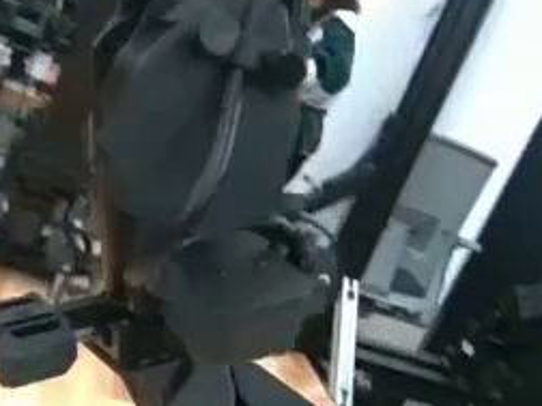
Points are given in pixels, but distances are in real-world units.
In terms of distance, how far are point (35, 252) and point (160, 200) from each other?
554 millimetres

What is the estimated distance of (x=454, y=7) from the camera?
0.761 m

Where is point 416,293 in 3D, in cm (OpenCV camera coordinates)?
(55.9, 36.1, 282.5)

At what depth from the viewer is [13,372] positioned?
0.888 ft

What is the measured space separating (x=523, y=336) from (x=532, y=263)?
6.259 ft

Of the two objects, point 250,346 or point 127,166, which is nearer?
point 127,166

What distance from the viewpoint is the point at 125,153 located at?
8.36 inches

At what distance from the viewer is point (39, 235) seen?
0.728 m

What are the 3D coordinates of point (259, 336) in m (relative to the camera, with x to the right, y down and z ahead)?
(-0.005, 0.053, 0.276)

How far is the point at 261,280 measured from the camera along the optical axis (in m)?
0.276

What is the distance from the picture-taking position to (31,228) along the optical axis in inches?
28.52

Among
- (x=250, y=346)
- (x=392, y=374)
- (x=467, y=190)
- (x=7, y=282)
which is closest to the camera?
(x=250, y=346)

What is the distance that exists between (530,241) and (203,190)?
271.9 cm

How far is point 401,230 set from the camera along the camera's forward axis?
105.89 inches

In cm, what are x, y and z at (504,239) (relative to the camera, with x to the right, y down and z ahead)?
(89.9, 15.2, 288.1)

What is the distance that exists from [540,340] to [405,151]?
317 mm

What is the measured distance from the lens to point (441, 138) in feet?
8.686

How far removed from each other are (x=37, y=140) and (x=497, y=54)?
3.357 m

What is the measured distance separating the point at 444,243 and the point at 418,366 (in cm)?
192.8

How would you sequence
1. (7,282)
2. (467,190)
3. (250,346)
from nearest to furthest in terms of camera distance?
1. (250,346)
2. (7,282)
3. (467,190)

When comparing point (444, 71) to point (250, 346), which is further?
point (444, 71)

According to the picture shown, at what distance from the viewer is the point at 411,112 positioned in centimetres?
77.6

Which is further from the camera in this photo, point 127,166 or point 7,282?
point 7,282
